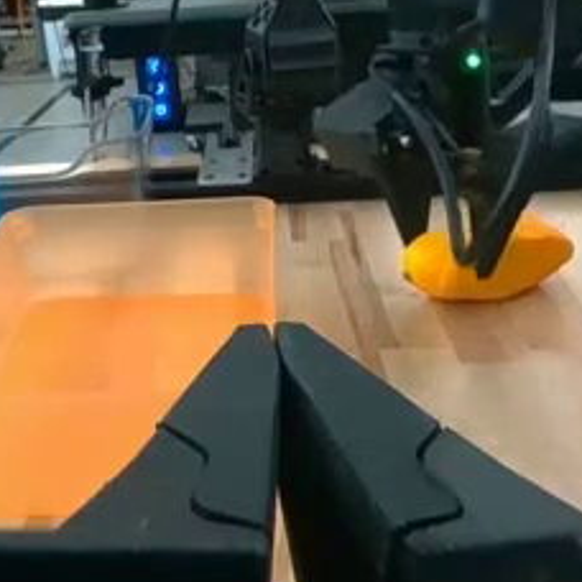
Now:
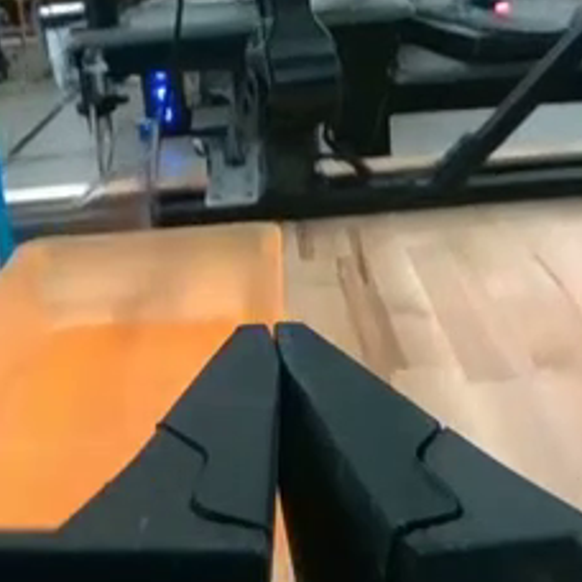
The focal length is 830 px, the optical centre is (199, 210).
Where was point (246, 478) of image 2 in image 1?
on the gripper
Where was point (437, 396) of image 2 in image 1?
[429, 378]
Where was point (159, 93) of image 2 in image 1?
[154, 85]
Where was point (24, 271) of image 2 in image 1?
[9, 239]
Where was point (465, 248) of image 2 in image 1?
hidden
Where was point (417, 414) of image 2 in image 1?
on the gripper
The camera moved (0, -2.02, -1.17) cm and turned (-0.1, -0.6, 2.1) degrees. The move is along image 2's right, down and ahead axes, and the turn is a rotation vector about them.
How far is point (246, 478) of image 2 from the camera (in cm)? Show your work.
Same point in image 1: it moves with the camera, so can't triangulate
Depth ≈ 6.5 cm
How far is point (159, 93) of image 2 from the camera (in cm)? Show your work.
Same point in image 1: (154, 85)
Lens distortion: small
Corrected for the turn = (154, 85) rotated by (0.1, 0.6, -2.1) degrees = (158, 85)
Disparity in y = 85 - 93 = -8 px, too small to triangulate
Depth ≈ 116.3 cm
